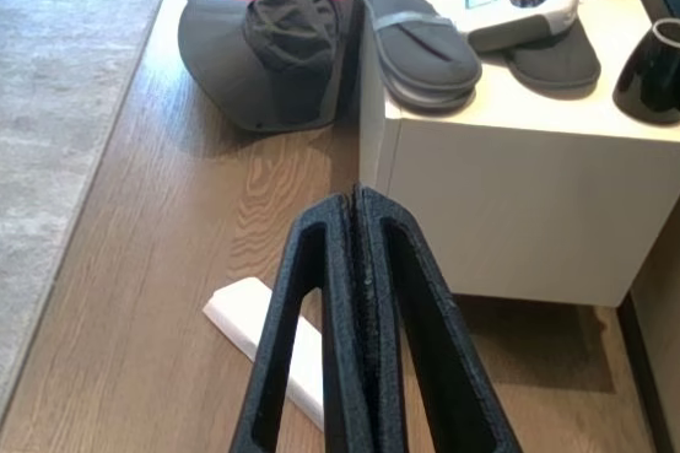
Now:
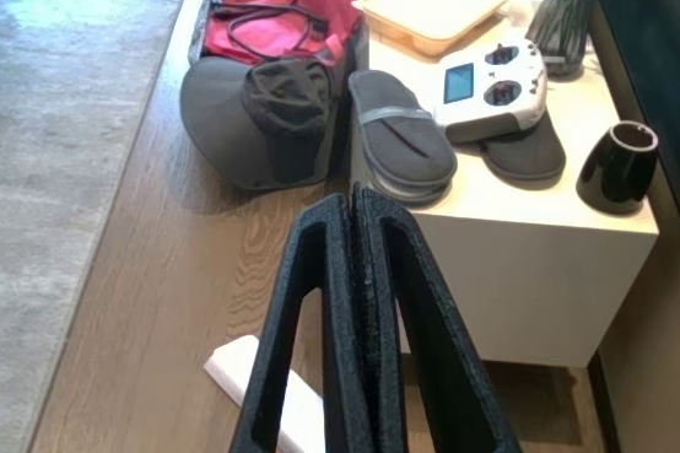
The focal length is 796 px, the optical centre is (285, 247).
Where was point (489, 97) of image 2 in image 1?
[515, 0]
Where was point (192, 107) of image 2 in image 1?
[190, 40]
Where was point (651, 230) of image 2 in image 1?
out of view
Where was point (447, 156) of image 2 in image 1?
[470, 60]
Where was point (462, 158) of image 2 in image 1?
[486, 67]
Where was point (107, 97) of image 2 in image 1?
[101, 41]
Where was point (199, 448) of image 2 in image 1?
[198, 394]
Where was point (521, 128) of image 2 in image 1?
[551, 32]
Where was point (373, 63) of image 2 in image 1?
out of view
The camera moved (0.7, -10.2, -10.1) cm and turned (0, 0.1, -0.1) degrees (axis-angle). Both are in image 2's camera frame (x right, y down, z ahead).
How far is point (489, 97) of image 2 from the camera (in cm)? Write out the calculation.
Same point in image 1: (515, 0)
Lens distortion: small
With the camera's turn undone = (515, 0) rotated by (0, -0.1, 0.1) degrees = (514, 1)
Shift in y = 1 − 97 = -96 px
Pixels from centre = 1 − 247 = -246 px
Depth = (focal length × move down − pixels from centre × move ahead) / shift = (796 × (-10.2) − (-246) × (-10.1)) / (-96) = (-8119.2 − 2484.6) / (-96) = -10603.8 / (-96) = 110.5 cm
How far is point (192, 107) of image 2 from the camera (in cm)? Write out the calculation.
Same point in image 1: (190, 40)
Lens distortion: small
With the camera's turn undone = (190, 40) rotated by (0, -0.1, 0.1) degrees = (189, 40)
Shift in y = 40 − 107 = -67 px
Pixels from centre = 40 − 247 = -207 px
Depth = (focal length × move down − pixels from centre × move ahead) / shift = (796 × (-10.2) − (-207) × (-10.1)) / (-67) = (-8119.2 − 2090.7) / (-67) = -10209.9 / (-67) = 152.4 cm
